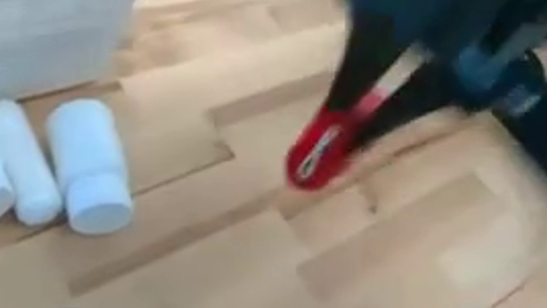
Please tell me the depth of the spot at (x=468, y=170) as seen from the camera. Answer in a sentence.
That's 57.0 centimeters.
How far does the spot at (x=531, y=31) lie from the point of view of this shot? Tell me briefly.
Roughly 25.2 centimeters.
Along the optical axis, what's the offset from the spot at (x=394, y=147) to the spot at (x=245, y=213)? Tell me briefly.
Something like -10.8 centimeters.
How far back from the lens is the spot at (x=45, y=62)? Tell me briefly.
Looks like 39.2 centimeters.
